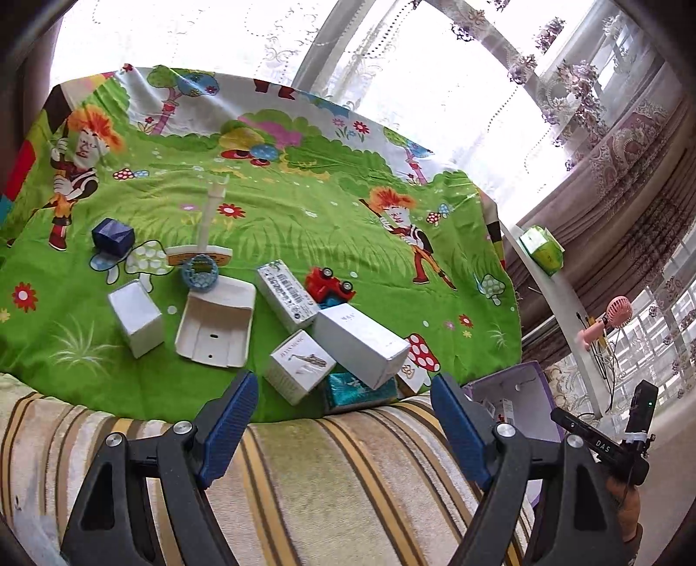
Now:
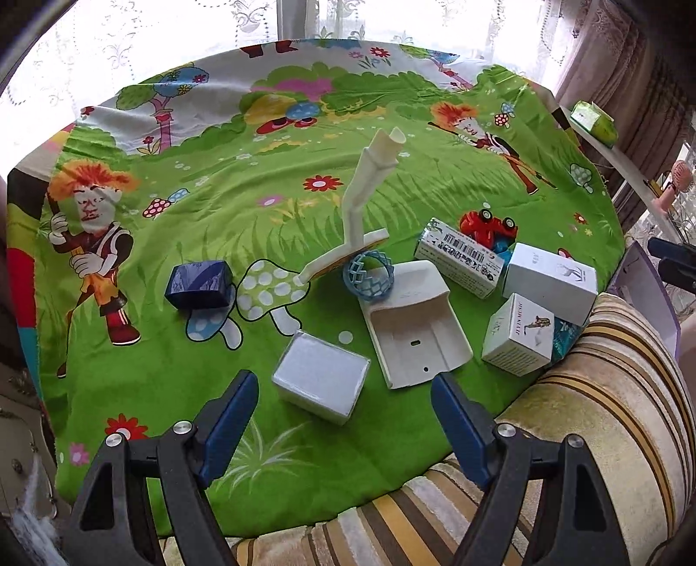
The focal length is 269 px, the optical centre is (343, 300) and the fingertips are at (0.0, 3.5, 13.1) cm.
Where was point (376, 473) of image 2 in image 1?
[139, 403]
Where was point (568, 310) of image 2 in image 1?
[362, 369]
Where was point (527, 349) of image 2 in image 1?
[286, 373]
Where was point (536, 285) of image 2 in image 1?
[337, 337]
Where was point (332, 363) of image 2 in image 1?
[139, 306]
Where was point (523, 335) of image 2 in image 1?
[287, 360]
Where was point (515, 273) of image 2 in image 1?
[322, 322]
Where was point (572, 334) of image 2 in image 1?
[362, 393]
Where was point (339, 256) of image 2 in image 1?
[186, 250]
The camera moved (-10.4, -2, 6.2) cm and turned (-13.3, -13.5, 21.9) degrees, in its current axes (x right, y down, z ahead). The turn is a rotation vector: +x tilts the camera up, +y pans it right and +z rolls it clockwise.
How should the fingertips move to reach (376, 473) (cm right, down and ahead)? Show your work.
Match in image 1: (139, 403)
Lens distortion: too large to triangulate
Depth by eye: about 14.1 cm
Right of the camera: about 2.0 cm
Down from the camera: about 10.7 cm
From the fingertips = (right, down, depth) - fingertips = (2.0, 10.7, 14.1) - (0.0, 3.5, 13.1) = (2.0, 7.2, 1.0) cm
Is that point where the fingertips would close? no
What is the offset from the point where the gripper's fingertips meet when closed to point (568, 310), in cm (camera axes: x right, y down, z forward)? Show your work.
Match in image 1: (362, 369)
Lens distortion: too large to triangulate
Depth by eye: about 16.0 cm
Right of the camera: about 18.1 cm
Down from the camera: about 0.7 cm
From the fingertips = (right, down, depth) - fingertips = (18.1, 0.7, 16.0) - (0.0, 3.5, 13.1) = (18.1, -2.8, 2.9) cm
Is that point where the fingertips would close? no
